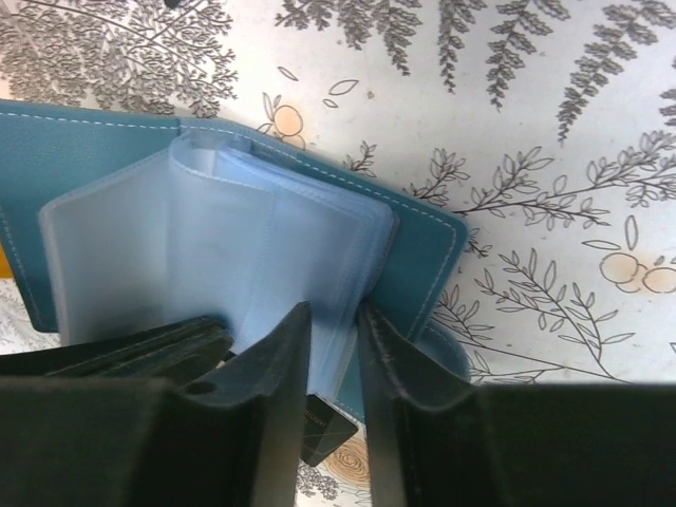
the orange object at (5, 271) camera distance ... 18.5 centimetres
